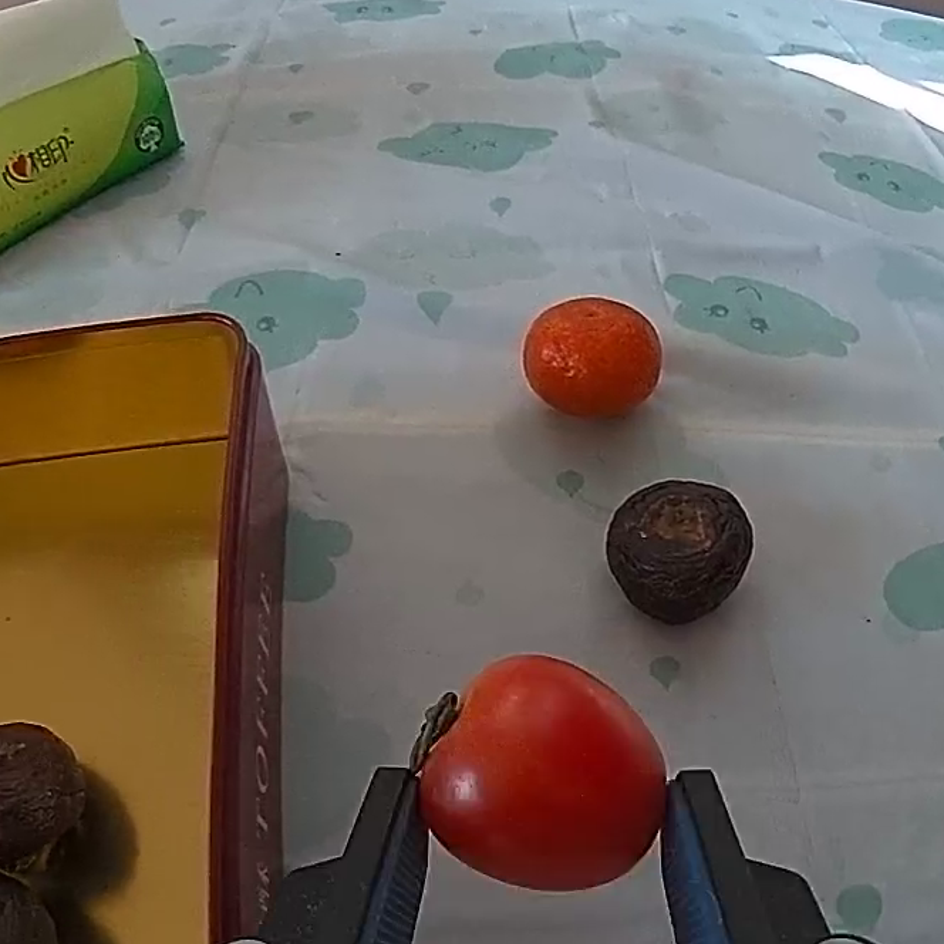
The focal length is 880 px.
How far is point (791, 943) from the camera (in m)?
0.079
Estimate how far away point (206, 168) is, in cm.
31.8
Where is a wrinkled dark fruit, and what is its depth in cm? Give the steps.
Location: (681, 538)
Endpoints: (617, 582), (744, 512)
Size in the image = √((744 − 617)² + (582 − 512)²) = 145 px
Actual size ≈ 3.5 cm
Distance = focal length × actual size / size in the image = 880 × 3.5 / 145 = 21.2 cm
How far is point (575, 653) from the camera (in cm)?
21.0
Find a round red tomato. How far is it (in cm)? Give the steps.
Location: (539, 788)
Endpoints: (494, 878), (605, 686)
Size in the image = √((605 − 494)² + (878 − 686)²) = 222 px
Actual size ≈ 3.0 cm
Distance = focal length × actual size / size in the image = 880 × 3.0 / 222 = 11.9 cm
